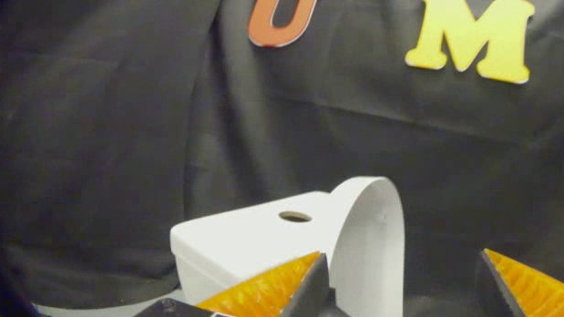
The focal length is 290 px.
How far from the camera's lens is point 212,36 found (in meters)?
1.25

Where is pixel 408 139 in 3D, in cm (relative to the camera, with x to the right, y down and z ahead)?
(40.9, -7.0, 88.8)

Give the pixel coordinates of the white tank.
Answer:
(247, 248)

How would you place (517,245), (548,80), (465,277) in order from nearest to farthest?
(548,80)
(517,245)
(465,277)

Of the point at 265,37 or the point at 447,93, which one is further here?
the point at 265,37

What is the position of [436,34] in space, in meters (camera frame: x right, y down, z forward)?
(0.462, -0.468, 0.766)

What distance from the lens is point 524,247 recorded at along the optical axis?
0.71 metres

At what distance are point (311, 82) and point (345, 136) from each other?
10.43 inches

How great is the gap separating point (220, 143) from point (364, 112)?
654 mm

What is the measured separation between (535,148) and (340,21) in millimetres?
863

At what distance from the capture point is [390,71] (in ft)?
2.89

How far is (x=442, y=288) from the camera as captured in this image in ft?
3.00

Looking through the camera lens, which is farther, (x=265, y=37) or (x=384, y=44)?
(x=265, y=37)

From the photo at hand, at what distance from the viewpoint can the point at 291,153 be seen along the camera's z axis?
3.743 feet

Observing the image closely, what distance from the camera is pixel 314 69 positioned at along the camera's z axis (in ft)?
3.42

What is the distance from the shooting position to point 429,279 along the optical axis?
93.6cm

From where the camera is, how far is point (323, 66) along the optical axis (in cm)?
102.2

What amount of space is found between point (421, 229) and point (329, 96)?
2.084 feet
